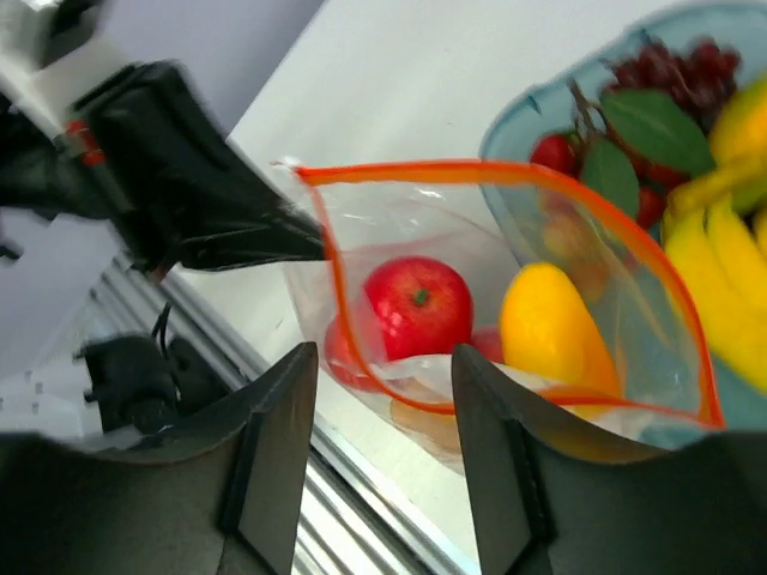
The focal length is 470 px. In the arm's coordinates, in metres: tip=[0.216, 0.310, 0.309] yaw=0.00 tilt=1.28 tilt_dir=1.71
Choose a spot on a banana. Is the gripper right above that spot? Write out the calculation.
Banana: pixel (736, 330)
Going straight down, the gripper lands at: (532, 431)
Gap right in the image ~ 0.150 m
Gap up in the image ~ 0.054 m
Image right, in the arm's axes = (cos(yaw), sin(yaw)) = (cos(0.00), sin(0.00)) = (1.000, 0.000)
Image up, in the arm's axes = (-sin(yaw), cos(yaw)) = (0.000, 1.000)
Move = gap right * image right + gap up * image up = 0.150 * (1.000, 0.000) + 0.054 * (0.000, 1.000) = (0.150, 0.054) m
Target = tip + move = (0.216, 0.310) + (0.150, 0.054) = (0.366, 0.364) m
Length of the move = sqrt(0.150**2 + 0.054**2) = 0.159 m
Lined up (within 0.02 m)? 0.159 >= 0.02, so no
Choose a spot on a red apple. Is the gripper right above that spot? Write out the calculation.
Red apple: pixel (420, 298)
Going straight down, the gripper lands at: (532, 431)
Gap right in the image ~ -0.031 m
Gap up in the image ~ 0.063 m
Image right, in the arm's axes = (cos(yaw), sin(yaw)) = (cos(0.00), sin(0.00)) = (1.000, 0.000)
Image up, in the arm's axes = (-sin(yaw), cos(yaw)) = (0.000, 1.000)
Move = gap right * image right + gap up * image up = -0.031 * (1.000, 0.000) + 0.063 * (0.000, 1.000) = (-0.031, 0.063) m
Target = tip + move = (0.216, 0.310) + (-0.031, 0.063) = (0.185, 0.373) m
Length of the move = sqrt((-0.031)**2 + 0.063**2) = 0.070 m
Lined up (within 0.02 m)? 0.070 >= 0.02, so no
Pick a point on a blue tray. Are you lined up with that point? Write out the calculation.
Blue tray: pixel (542, 110)
Going straight down, the gripper lands at: (532, 431)
Gap right in the image ~ 0.052 m
Gap up in the image ~ 0.257 m
Image right, in the arm's axes = (cos(yaw), sin(yaw)) = (cos(0.00), sin(0.00)) = (1.000, 0.000)
Image up, in the arm's axes = (-sin(yaw), cos(yaw)) = (0.000, 1.000)
Move = gap right * image right + gap up * image up = 0.052 * (1.000, 0.000) + 0.257 * (0.000, 1.000) = (0.052, 0.257) m
Target = tip + move = (0.216, 0.310) + (0.052, 0.257) = (0.268, 0.567) m
Length of the move = sqrt(0.052**2 + 0.257**2) = 0.262 m
Lined up (within 0.02 m)? 0.262 >= 0.02, so no
